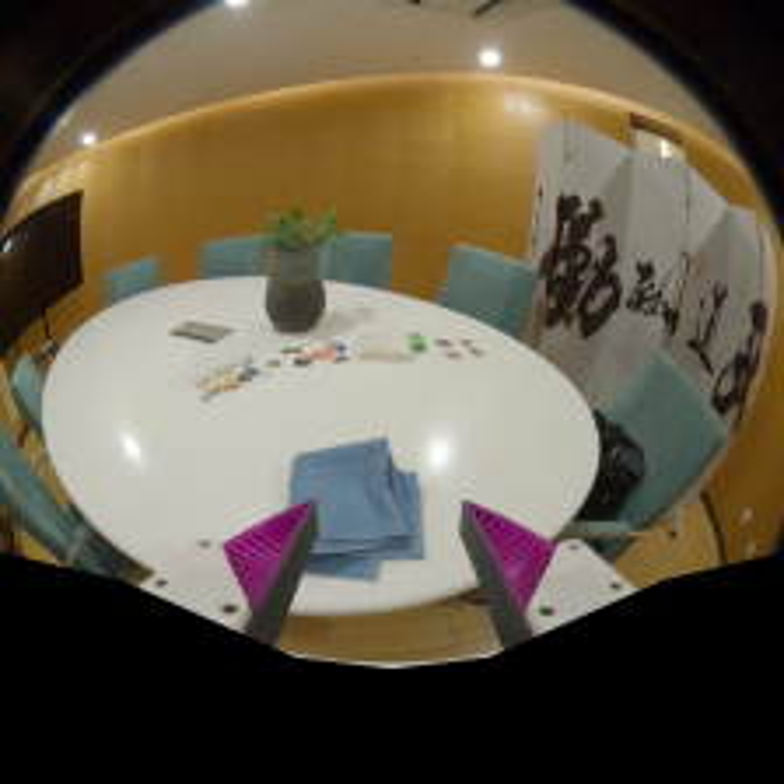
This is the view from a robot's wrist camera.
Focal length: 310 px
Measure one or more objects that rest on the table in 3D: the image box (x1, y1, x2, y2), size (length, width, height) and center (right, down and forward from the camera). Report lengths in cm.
1. blue folded cloth: [290, 438, 424, 581]; [20.0, 19.3, 5.9]; [-5.5, 17.0, 42.1] cm

